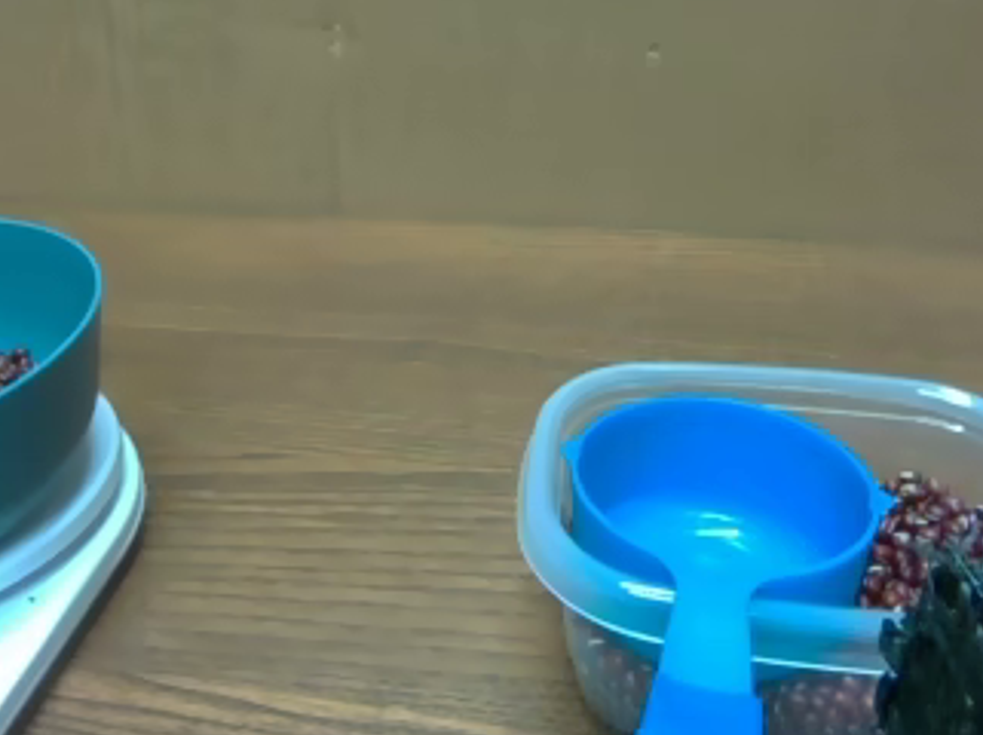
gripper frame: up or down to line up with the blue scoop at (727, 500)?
down
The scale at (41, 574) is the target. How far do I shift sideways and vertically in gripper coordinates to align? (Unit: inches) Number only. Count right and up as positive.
[-5.1, -6.4]
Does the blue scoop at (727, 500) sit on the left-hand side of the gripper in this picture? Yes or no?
No
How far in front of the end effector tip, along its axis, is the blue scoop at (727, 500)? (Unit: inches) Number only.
7.6
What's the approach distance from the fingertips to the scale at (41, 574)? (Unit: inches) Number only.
7.1
